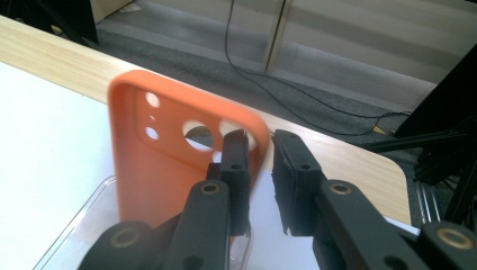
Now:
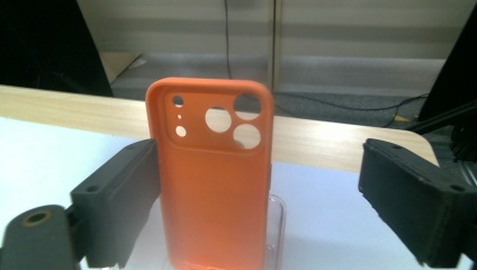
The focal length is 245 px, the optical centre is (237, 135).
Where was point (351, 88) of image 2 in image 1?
[341, 89]
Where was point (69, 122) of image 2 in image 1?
[34, 65]
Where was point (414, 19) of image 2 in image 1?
[419, 37]
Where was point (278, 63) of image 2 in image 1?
[277, 46]
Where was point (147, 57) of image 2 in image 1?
[143, 4]
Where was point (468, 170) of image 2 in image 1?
[423, 191]
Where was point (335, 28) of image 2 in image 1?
[343, 26]
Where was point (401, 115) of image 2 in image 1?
[380, 127]
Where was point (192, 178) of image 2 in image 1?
[159, 184]
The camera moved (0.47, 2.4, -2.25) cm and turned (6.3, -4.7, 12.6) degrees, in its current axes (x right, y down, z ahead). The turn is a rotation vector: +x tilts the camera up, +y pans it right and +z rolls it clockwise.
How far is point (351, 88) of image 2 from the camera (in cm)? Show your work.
Same point in image 1: (341, 89)
Lens distortion: small
Corrected for the turn = (341, 89) rotated by (-6.3, 4.7, -12.6) degrees = (353, 91)
Shift in y = 91 - 88 = 3 px, too small to triangulate
Depth by eye: about 152.8 cm
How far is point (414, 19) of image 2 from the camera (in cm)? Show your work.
Same point in image 1: (419, 37)
Lens distortion: small
Corrected for the turn = (419, 37) rotated by (-6.3, 4.7, -12.6) degrees = (418, 22)
Shift in x = 418 - 414 = 4 px, too small to triangulate
Depth by eye: about 108.8 cm
